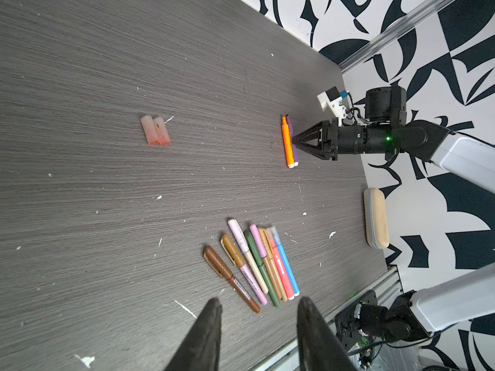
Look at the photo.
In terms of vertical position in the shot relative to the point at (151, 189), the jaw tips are further down.
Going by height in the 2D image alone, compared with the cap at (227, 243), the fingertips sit lower.
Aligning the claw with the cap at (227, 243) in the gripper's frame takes 4.5 centimeters to the left and 14.5 centimeters down.
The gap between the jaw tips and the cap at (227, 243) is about 26.2 centimeters.
